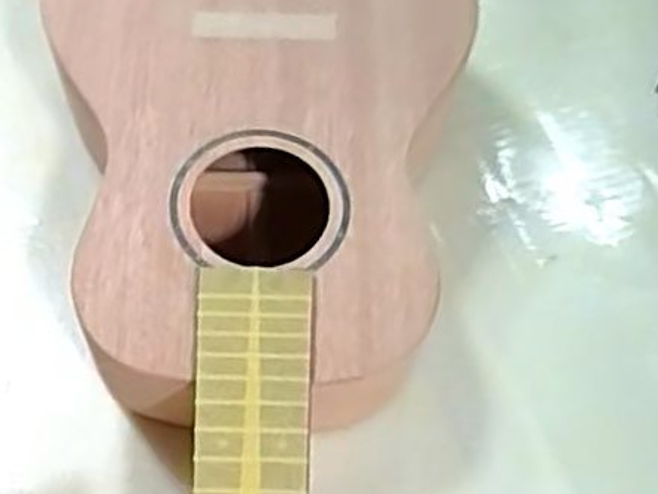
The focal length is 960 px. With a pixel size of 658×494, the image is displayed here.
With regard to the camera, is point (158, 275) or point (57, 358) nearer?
point (158, 275)

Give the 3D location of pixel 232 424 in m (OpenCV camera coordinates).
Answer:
(-0.037, 0.067, 0.357)

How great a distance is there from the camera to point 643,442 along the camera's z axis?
1.422ft

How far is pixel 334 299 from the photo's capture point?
0.388 metres

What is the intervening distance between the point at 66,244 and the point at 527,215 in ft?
0.750

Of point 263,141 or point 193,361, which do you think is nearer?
point 193,361

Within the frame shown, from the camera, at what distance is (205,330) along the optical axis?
37.5cm

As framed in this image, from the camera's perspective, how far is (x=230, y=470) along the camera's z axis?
0.349 metres

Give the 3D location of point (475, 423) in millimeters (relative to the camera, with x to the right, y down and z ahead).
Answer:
(65, 78, 426)

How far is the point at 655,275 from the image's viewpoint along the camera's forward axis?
476mm

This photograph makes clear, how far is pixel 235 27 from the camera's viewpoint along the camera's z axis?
448 mm

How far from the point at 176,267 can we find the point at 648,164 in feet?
0.874

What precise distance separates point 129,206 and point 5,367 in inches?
4.06

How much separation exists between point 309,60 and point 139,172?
9.6cm

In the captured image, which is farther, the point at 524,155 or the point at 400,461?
the point at 524,155

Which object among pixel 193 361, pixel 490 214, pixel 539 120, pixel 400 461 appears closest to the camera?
pixel 193 361

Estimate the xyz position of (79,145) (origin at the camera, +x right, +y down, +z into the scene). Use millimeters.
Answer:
(-131, -53, 501)

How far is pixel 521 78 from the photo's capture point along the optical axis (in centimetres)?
53.8

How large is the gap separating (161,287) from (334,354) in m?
0.076

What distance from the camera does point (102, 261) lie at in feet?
1.270

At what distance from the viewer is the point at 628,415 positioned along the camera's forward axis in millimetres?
438

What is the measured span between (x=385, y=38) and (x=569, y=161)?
128 millimetres

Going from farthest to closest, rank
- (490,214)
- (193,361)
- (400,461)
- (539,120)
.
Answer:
(539,120), (490,214), (400,461), (193,361)
